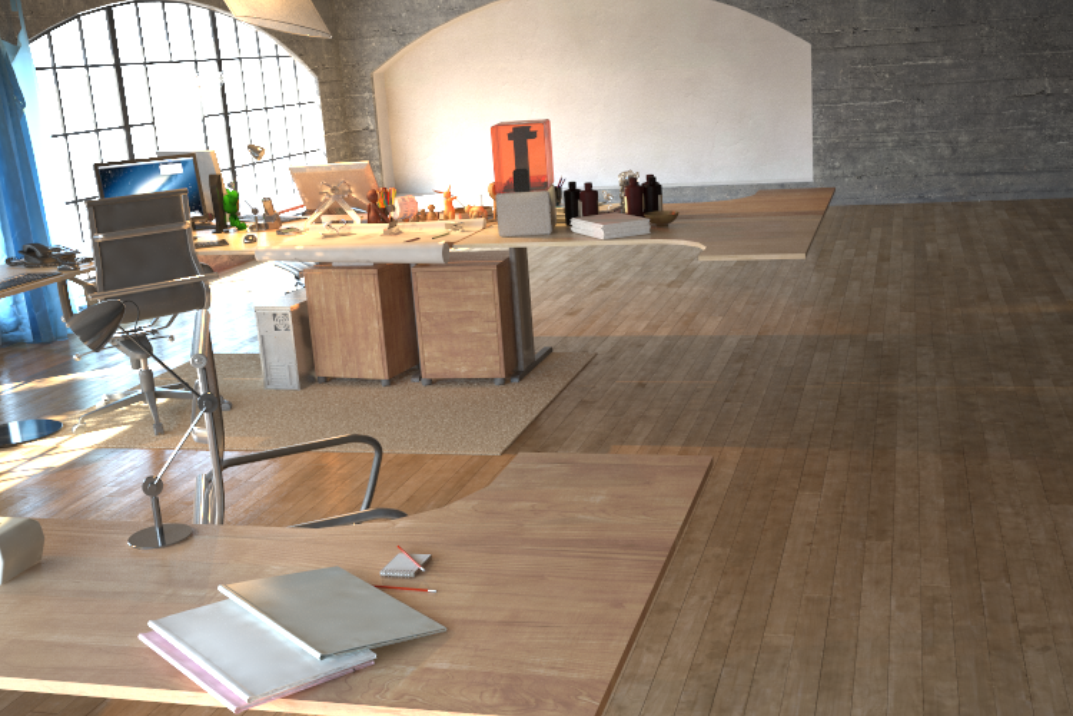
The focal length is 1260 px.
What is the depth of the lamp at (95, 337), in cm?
206.7
